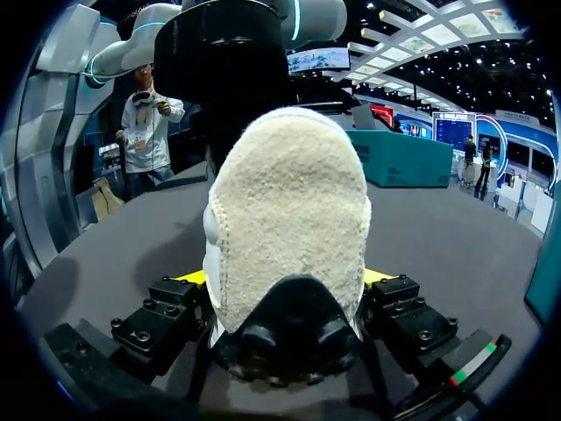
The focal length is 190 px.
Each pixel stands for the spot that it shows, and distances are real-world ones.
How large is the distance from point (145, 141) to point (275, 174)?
4.982 ft

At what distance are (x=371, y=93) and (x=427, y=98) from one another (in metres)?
2.332

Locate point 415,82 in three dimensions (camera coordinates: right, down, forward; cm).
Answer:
(463.0, -423.0, 427.4)

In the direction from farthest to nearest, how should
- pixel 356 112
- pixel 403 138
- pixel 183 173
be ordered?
1. pixel 356 112
2. pixel 183 173
3. pixel 403 138

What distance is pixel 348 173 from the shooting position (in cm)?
6.1

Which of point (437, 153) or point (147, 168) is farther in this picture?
point (147, 168)

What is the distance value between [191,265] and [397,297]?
0.174 m

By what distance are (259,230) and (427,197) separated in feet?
1.466

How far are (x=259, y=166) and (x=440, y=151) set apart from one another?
578mm

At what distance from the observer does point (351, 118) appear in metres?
2.450

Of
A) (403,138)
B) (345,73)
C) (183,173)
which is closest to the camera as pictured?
(403,138)

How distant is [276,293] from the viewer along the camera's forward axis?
0.173 feet

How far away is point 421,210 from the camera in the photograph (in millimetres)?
276

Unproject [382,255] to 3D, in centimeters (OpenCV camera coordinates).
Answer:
(10.5, 5.7, 17.3)

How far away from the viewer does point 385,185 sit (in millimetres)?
410

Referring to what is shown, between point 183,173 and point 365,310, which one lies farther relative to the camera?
point 183,173

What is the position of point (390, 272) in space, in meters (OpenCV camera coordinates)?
(0.101, 0.067, 0.147)

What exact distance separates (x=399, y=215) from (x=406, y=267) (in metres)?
0.140

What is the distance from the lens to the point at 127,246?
0.570 ft

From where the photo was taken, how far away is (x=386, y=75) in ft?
15.793

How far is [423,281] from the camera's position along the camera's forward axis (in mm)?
126

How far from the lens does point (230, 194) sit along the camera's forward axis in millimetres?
60

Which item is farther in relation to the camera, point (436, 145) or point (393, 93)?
point (393, 93)
